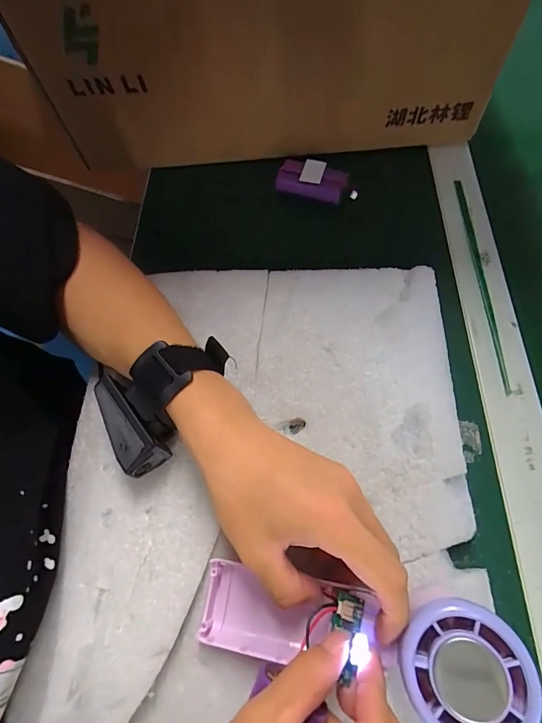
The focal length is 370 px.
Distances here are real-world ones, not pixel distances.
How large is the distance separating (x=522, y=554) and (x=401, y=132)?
1.264 feet

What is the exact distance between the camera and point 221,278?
1.073ft

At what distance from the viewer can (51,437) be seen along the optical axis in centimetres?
25.0

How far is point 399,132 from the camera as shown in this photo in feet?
1.227

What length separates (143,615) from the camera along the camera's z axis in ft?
0.713

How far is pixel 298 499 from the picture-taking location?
0.185 m

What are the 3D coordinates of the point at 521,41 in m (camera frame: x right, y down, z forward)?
(0.282, -0.360, 0.411)

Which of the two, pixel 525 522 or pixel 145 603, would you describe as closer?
pixel 145 603

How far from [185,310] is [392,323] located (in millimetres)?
172

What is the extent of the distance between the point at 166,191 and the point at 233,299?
193 mm

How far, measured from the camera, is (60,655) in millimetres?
213

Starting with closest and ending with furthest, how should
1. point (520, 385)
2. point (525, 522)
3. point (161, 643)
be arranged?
1. point (161, 643)
2. point (525, 522)
3. point (520, 385)

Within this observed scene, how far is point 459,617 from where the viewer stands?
0.172 m

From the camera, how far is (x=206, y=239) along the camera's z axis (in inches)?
18.03

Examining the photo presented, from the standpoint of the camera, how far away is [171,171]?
15.81 inches

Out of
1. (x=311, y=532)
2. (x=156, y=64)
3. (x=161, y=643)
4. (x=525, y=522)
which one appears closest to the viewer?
(x=311, y=532)

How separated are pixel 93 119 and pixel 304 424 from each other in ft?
1.125

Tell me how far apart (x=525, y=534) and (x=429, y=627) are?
11.4 cm

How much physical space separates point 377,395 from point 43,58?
1.243ft

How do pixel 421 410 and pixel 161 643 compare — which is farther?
pixel 421 410

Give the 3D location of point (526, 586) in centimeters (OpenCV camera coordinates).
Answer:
(16.0, 14.1, 22.9)

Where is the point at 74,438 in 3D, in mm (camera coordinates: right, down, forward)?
(-148, 58, 276)
